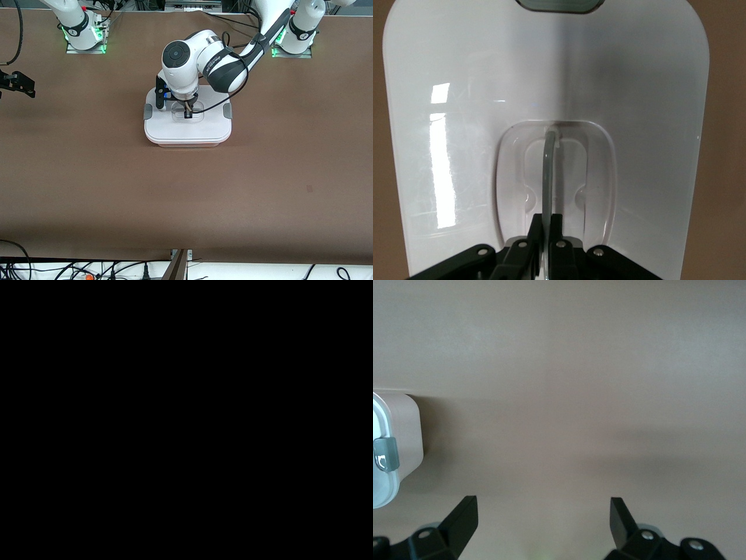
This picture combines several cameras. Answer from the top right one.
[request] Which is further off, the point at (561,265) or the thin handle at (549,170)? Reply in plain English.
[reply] It's the thin handle at (549,170).
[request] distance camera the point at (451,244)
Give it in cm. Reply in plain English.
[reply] It's about 21.5 cm away.
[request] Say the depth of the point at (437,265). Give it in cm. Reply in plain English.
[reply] 9.9 cm or so.
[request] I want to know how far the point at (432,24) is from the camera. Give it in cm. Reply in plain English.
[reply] 18.0 cm.
